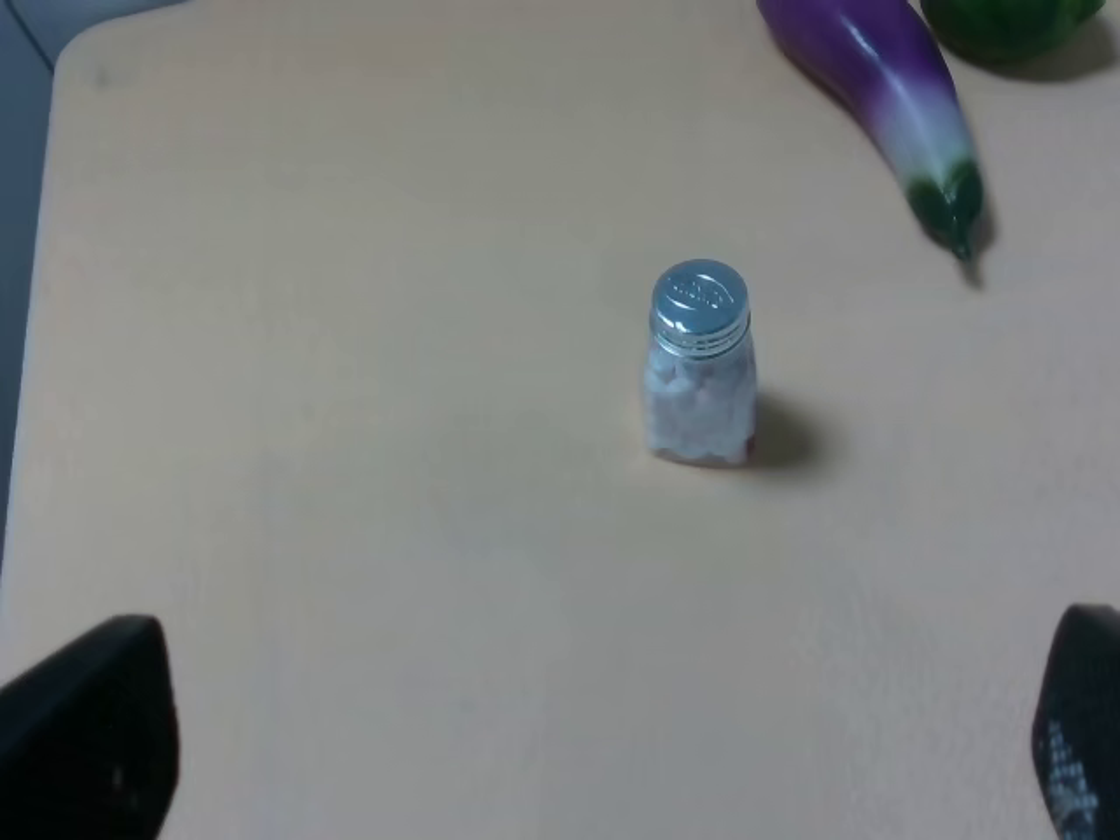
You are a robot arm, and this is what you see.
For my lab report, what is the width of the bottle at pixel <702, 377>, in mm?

35mm

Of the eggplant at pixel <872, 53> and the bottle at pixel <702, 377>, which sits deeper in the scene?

the eggplant

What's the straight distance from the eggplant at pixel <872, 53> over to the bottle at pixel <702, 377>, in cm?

19.8cm

